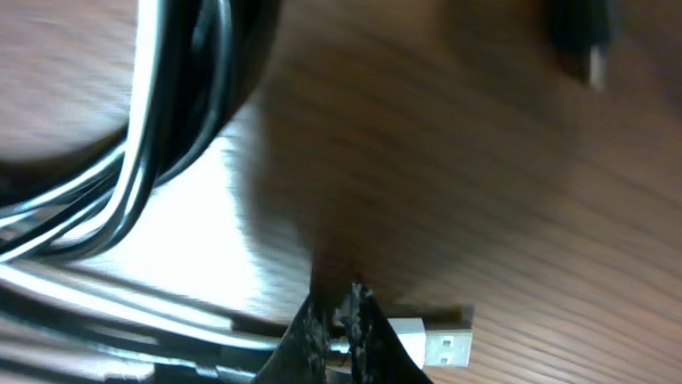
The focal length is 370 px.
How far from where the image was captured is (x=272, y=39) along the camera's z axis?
0.220 ft

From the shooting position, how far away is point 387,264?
89 mm

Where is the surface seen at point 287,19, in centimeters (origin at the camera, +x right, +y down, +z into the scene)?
(-1.0, -3.1, 6.6)

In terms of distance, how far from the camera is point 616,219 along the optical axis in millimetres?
86

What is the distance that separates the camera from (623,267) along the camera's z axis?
92 mm

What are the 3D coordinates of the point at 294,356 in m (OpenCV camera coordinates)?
(-0.008, 0.028, 0.063)

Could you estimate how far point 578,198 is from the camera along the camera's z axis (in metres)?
0.083

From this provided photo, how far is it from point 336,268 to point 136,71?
0.194 ft

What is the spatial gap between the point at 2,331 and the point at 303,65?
0.350 feet

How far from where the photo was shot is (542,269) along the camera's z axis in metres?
0.092

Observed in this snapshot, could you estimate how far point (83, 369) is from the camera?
0.336ft

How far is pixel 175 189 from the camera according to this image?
79mm

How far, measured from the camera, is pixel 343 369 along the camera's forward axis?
0.100m

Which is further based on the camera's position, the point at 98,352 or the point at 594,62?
the point at 98,352

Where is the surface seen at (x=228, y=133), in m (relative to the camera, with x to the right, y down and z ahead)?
(-0.023, -0.012, 0.074)

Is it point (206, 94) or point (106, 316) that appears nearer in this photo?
point (206, 94)

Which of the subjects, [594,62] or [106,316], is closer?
[594,62]

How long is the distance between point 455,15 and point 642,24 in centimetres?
3.4

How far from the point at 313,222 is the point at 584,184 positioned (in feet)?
0.197
